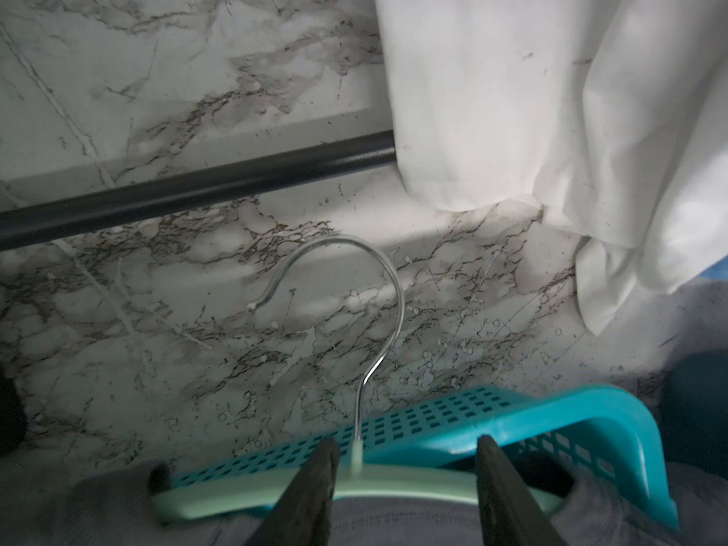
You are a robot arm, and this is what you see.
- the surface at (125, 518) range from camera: 10.6 cm.
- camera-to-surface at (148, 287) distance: 21.6 cm.
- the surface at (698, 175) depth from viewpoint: 10.5 cm.
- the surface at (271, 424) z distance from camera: 22.4 cm.
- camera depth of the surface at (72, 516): 10.6 cm.
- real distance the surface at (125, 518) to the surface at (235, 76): 21.6 cm.
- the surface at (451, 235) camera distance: 21.6 cm.
